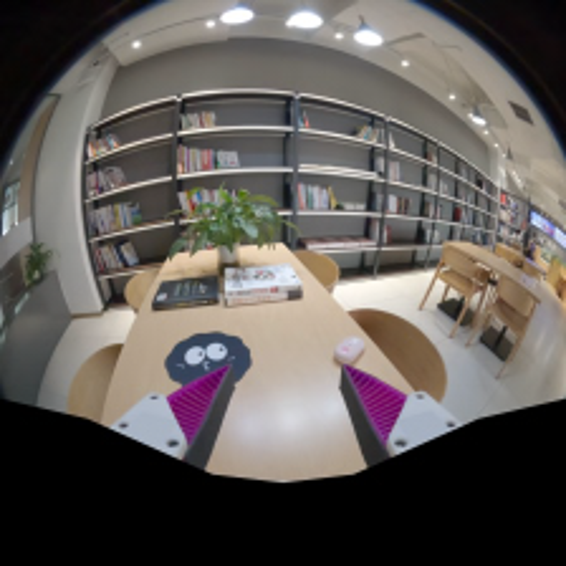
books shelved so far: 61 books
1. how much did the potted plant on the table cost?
can't tell from the photo
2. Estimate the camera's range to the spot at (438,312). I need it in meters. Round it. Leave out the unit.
1.98
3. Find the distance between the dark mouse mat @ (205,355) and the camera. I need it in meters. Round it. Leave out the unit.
0.51
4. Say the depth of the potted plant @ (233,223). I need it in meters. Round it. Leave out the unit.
0.78
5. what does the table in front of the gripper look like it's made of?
it looks like it's made of light-coloured wood.
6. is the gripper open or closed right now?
the gripper is open, with a wide gap between its two fingers.
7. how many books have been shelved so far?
61 books
